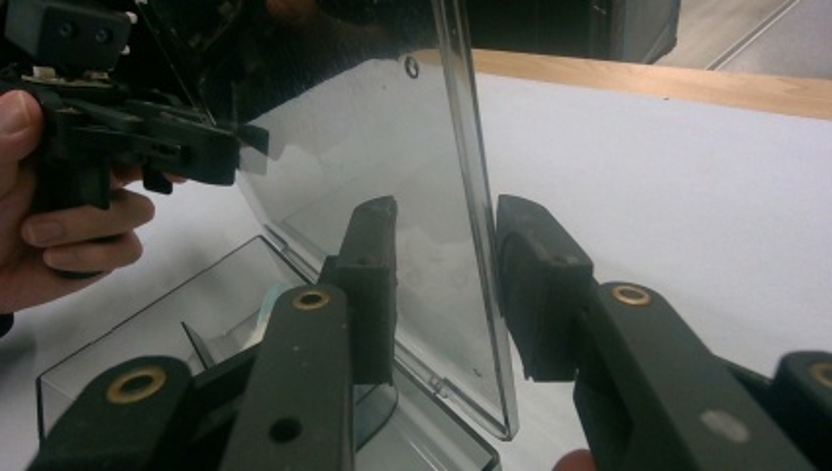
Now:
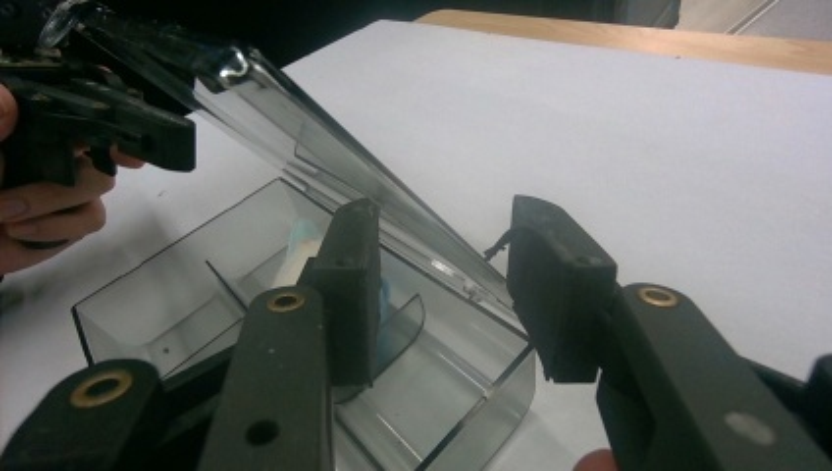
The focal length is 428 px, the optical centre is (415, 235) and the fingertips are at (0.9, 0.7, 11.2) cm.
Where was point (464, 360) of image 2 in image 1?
[436, 447]
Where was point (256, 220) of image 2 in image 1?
[234, 279]
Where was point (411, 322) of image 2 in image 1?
[386, 399]
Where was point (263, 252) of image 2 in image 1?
[237, 315]
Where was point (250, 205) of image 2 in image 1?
[231, 262]
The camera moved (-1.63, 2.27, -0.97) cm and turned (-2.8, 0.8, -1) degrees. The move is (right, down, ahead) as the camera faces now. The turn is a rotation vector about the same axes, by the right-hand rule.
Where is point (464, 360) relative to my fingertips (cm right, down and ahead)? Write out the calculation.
Match in image 1: (436, 447)
Lens distortion: small
Without the rotation = (436, 447) rotated by (2.8, -0.8, 1) degrees = (426, 422)
Parallax in y = 422 - 360 = 62 px
Pixels from centre = 422 - 235 = 187 px
Depth = (focal length * move down - pixels from centre * move ahead) / parallax = (428 * 2.27 - 187 * (-0.97)) / 62 = (971.56 - (-181.39)) / 62 = 1152.95 / 62 = 18.6 cm
Right of the camera = (x - centre x) * depth / focal length = (464 - 415) * 18.6 / 428 = 2.1 cm
Down from the camera = (y - centre y) * depth / focal length = (360 - 235) * 18.6 / 428 = 5.4 cm
Offset = (right, down, depth) - fingertips = (2.1, 5.4, 18.6) - (0.9, 0.7, 11.2) = (1.2, 4.7, 7.4) cm
Would closing now pinch that exact spot? no
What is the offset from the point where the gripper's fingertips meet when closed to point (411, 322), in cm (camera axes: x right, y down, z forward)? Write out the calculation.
Match in image 1: (386, 399)
Lens distortion: small
Without the rotation = (386, 399) rotated by (2.8, -0.8, 1) degrees = (378, 375)
Parallax in y = 375 - 322 = 53 px
Pixels from centre = 375 - 235 = 140 px
Depth = (focal length * move down - pixels from centre * move ahead) / parallax = (428 * 2.27 - 140 * (-0.97)) / 53 = (971.56 - (-135.8)) / 53 = 1107.36 / 53 = 20.9 cm
Right of the camera = (x - centre x) * depth / focal length = (411 - 415) * 20.9 / 428 = -0.2 cm
Down from the camera = (y - centre y) * depth / focal length = (322 - 235) * 20.9 / 428 = 4.2 cm
Offset = (right, down, depth) - fingertips = (-0.2, 4.2, 20.9) - (0.9, 0.7, 11.2) = (-1.1, 3.5, 9.7) cm
Would closing now pinch that exact spot? no
